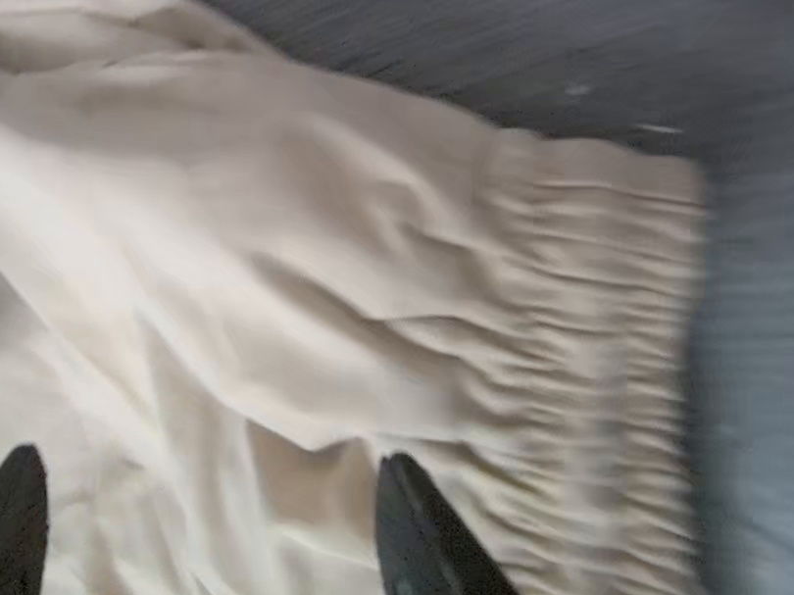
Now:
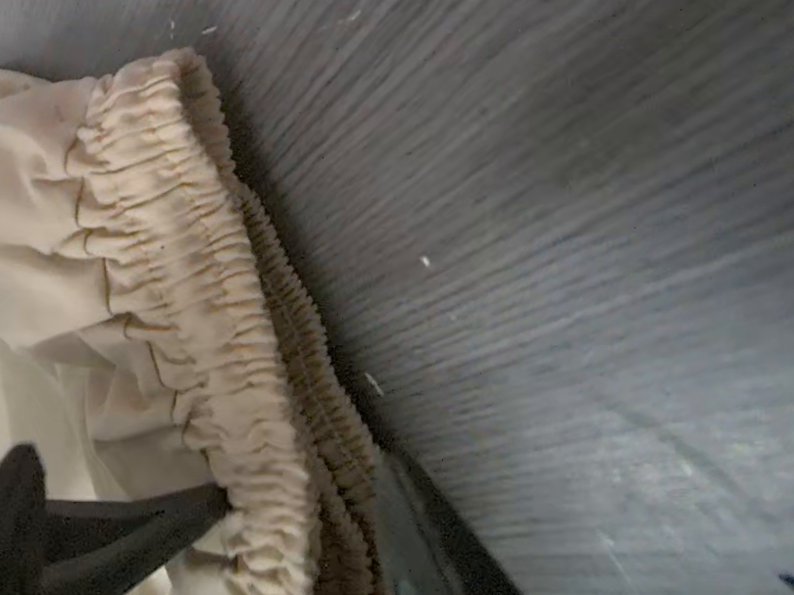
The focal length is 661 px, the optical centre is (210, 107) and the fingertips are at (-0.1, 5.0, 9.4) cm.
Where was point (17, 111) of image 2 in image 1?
[351, 108]
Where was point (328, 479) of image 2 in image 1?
out of view
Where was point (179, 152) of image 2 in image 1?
[661, 297]
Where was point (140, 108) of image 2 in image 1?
[633, 219]
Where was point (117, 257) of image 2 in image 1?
[491, 372]
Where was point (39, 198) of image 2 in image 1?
[405, 251]
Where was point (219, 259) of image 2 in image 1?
[642, 442]
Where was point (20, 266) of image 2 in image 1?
[310, 315]
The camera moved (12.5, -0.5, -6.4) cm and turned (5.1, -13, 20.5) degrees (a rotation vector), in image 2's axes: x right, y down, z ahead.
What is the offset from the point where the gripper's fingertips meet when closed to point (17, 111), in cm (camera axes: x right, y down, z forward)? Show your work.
In image 1: (351, 108)
Lens distortion: small
With the camera's turn undone = (351, 108) rotated by (-5.1, 13, -20.5) degrees = (517, 87)
Disparity in x = 517 - 17 = 500 px
Pixels from centre = 517 - 210 = 307 px
Depth = (focal length * move right - pixels from centre * move ahead) / disparity = (661 * 12.5 - 307 * (-6.4)) / 500 = (8262.5 - (-1964.8)) / 500 = 10227.3 / 500 = 20.5 cm
Right of the camera = (x - centre x) * depth / focal length = (17 - 210) * 20.5 / 661 = -6.0 cm
Down from the camera = (y - centre y) * depth / focal length = (111 - 107) * 20.5 / 661 = 0.1 cm
Offset = (right, down, depth) - fingertips = (-6.0, 0.1, 20.5) - (-0.1, 5.0, 9.4) = (-5.9, -4.9, 11.1) cm
Between the fingers? no
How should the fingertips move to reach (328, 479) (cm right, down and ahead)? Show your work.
In image 1: out of view, so can't triangulate
Estimated depth ≈ 16.2 cm
Right of the camera ≈ 2.9 cm
Down from the camera ≈ 8.6 cm
Offset = (right, down, depth) - fingertips = (2.9, 8.6, 16.2) - (-0.1, 5.0, 9.4) = (3.0, 3.6, 6.8) cm
Between the fingers? no
